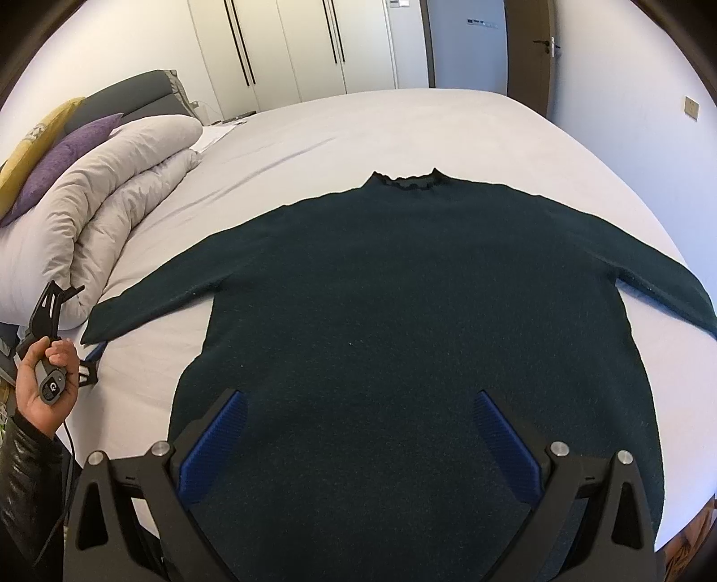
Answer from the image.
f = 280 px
(1) How far does the sweater @ (412, 314) lie from the point of view of this shot? A rough figure will do.
Solution: approximately 25 cm
(2) Estimate depth: the point at (220, 115). A rough figure will do.
Solution: approximately 187 cm
(3) Please report the distance between the lens and the bed @ (359, 130). A rough figure will do.
Solution: approximately 65 cm
(4) Give me the range from the camera to the point at (426, 395). A rough figure will do.
Solution: approximately 20 cm
(5) In this picture, how far from the camera is the point at (316, 86)? A rough figure will do.
Solution: approximately 177 cm
